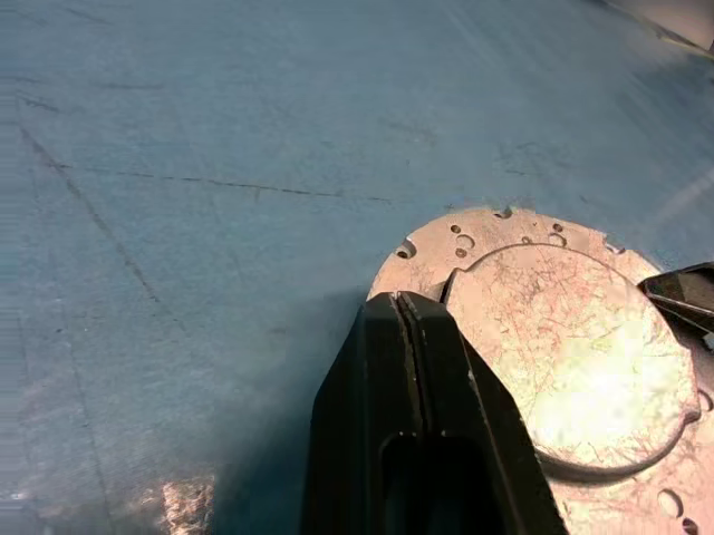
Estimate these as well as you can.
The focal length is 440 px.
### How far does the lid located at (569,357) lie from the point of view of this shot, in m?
~0.099 meters

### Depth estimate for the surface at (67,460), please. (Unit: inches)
~3.8 inches

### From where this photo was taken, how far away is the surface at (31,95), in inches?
~5.9 inches

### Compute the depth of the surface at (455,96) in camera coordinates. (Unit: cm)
~29.3 centimeters

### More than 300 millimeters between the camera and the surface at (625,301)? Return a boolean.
false

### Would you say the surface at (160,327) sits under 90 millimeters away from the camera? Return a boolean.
false

